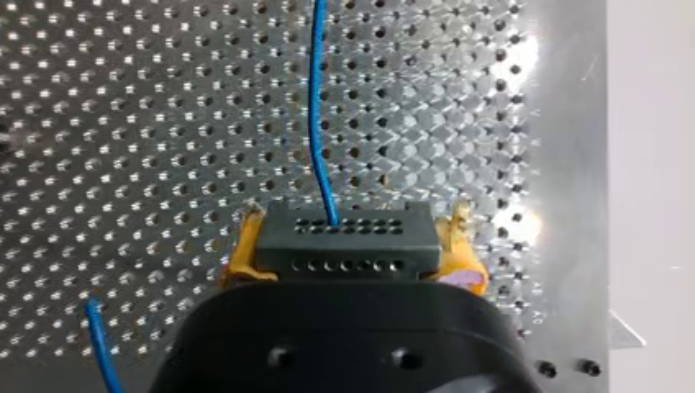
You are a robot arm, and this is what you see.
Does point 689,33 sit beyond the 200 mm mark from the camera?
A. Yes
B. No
A

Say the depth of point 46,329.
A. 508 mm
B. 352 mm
B

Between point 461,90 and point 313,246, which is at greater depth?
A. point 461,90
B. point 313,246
A

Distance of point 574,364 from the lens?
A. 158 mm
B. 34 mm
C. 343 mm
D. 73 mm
C

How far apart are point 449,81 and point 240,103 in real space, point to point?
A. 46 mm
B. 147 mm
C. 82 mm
B

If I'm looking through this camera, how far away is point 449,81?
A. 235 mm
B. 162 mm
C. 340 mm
C

